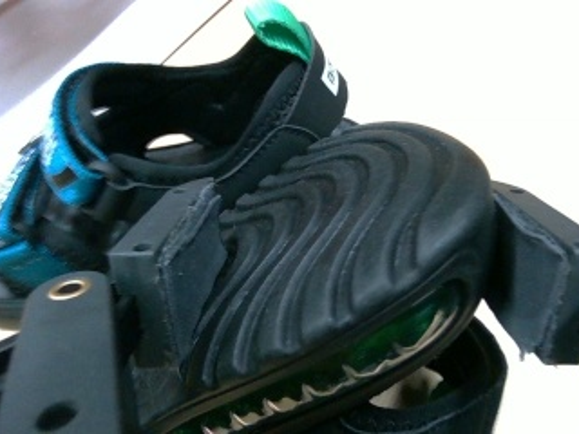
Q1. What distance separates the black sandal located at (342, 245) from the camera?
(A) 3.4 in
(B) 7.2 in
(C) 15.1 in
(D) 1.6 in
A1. (A) 3.4 in

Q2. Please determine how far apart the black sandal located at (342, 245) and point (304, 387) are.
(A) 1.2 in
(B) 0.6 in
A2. (A) 1.2 in

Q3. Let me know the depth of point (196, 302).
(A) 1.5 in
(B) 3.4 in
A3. (B) 3.4 in

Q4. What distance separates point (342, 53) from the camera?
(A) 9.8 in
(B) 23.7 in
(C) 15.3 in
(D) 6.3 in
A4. (A) 9.8 in

